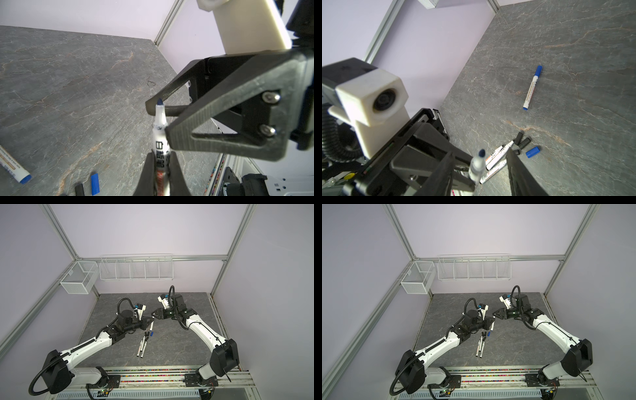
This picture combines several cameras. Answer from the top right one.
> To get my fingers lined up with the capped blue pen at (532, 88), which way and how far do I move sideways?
0.162m to the right
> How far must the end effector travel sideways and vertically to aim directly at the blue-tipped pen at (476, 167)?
0.003m to the left; 0.011m down
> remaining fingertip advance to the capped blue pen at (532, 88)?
roughly 0.243m
